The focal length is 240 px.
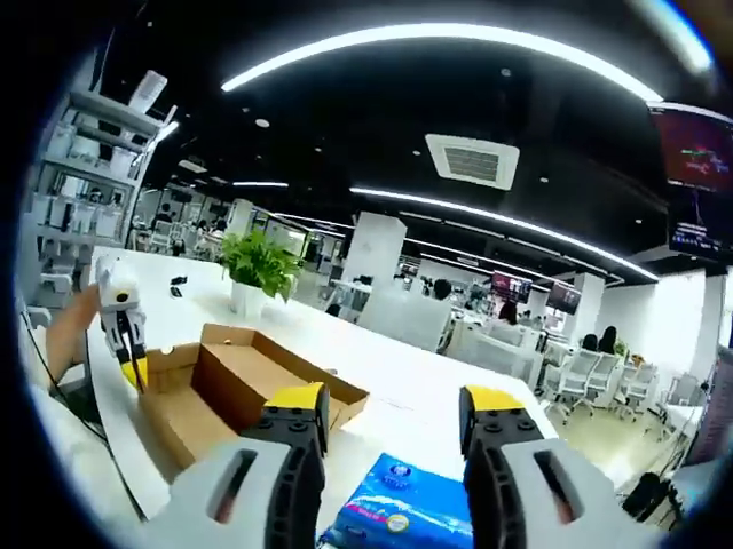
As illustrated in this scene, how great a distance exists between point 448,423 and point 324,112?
3.00m

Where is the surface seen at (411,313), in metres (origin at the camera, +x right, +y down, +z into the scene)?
(0.136, 0.190, 1.282)

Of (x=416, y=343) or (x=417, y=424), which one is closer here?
(x=417, y=424)

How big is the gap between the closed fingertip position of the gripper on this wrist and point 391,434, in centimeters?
39.0

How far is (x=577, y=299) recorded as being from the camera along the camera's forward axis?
2.78 metres

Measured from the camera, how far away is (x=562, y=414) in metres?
2.33

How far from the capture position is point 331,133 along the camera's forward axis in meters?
2.67

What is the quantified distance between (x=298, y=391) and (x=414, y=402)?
577 mm

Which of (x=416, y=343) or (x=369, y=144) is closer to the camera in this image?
(x=416, y=343)

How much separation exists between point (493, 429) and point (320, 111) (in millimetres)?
3051

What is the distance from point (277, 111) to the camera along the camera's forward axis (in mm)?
2261

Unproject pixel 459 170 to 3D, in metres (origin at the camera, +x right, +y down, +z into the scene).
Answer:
(0.881, -1.294, 2.599)

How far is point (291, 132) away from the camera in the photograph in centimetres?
274.0

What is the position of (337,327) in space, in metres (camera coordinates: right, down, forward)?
(-0.233, 0.234, 1.116)

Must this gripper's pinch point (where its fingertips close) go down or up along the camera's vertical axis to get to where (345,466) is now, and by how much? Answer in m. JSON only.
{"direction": "down", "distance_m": 0.243}

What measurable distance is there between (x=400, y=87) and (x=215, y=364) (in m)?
2.33

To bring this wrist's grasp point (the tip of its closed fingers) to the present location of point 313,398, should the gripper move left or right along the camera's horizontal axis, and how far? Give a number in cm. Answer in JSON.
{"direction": "left", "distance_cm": 4.2}

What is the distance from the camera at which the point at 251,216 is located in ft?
16.41

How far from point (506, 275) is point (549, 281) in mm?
2189

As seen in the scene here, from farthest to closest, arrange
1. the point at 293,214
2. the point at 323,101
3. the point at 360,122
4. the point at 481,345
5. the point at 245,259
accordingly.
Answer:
the point at 293,214 > the point at 360,122 > the point at 323,101 > the point at 481,345 > the point at 245,259

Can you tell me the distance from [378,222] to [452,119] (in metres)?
3.19

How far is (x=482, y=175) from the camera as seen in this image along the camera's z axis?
8.198 feet

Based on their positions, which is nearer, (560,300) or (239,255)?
(239,255)

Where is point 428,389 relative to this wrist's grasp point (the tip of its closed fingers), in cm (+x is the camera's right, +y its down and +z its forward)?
(12.1, 29.1, 56.1)

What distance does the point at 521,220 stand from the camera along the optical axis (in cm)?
354.6

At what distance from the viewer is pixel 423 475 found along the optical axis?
0.587ft

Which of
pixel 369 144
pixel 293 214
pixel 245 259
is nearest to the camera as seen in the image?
pixel 245 259
